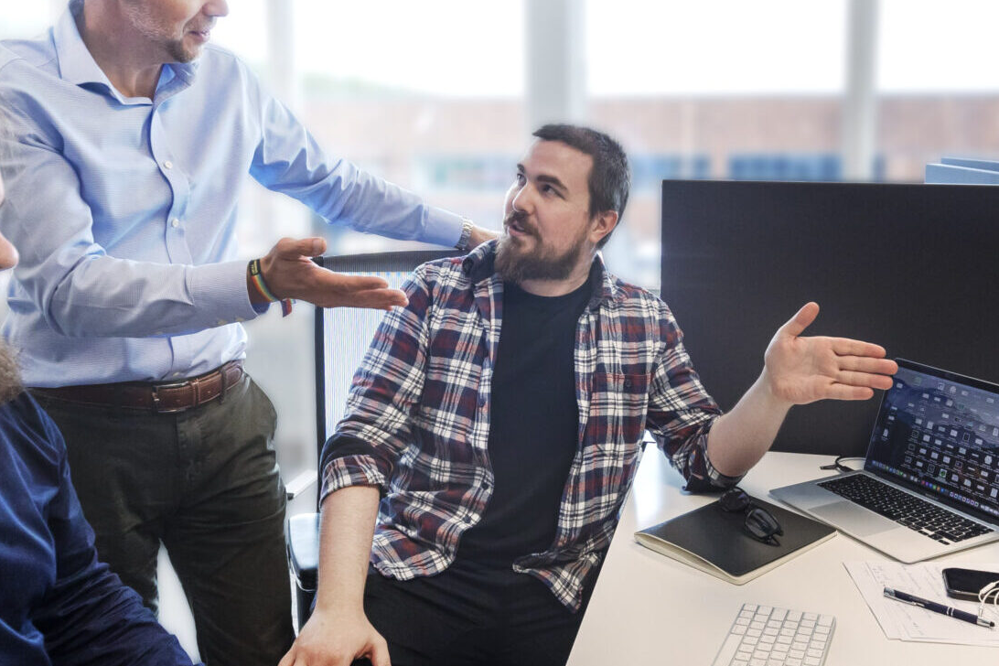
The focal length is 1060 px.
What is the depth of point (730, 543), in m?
1.49
